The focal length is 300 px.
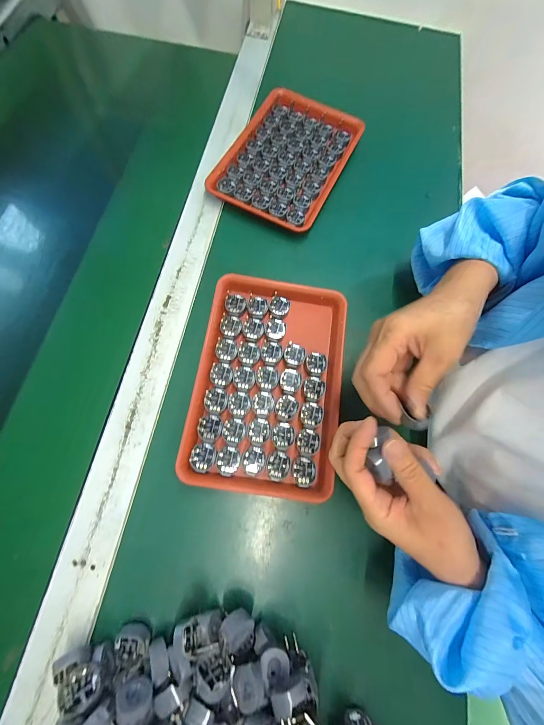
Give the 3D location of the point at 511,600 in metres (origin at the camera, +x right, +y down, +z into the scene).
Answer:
(0.163, 0.162, 0.202)

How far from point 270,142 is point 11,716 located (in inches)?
27.21

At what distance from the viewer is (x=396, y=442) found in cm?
22.4

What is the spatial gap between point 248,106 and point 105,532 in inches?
25.15

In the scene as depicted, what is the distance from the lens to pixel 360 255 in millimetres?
404

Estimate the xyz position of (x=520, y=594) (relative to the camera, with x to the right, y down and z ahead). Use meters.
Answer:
(0.171, 0.159, 0.204)

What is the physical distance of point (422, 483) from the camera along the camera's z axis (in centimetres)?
21.9

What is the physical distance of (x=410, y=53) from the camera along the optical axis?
1.965 feet

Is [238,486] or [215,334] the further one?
[215,334]

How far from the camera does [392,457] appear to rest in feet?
0.73

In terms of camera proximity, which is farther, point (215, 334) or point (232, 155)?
point (232, 155)

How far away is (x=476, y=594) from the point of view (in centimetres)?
21.2

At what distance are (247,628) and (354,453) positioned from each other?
0.581ft

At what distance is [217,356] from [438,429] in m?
0.24

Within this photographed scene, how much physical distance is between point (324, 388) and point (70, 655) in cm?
31.6

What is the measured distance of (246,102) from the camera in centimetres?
48.9

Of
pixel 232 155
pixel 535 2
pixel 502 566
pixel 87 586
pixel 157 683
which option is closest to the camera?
pixel 502 566

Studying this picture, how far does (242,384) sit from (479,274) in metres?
0.25

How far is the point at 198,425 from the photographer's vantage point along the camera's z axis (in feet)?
1.03

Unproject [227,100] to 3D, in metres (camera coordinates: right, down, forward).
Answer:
(-0.070, -0.416, 0.470)

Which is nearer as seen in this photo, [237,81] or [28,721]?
[28,721]

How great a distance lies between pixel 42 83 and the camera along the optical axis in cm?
59.1

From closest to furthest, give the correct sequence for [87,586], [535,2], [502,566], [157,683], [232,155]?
[502,566] → [157,683] → [87,586] → [232,155] → [535,2]
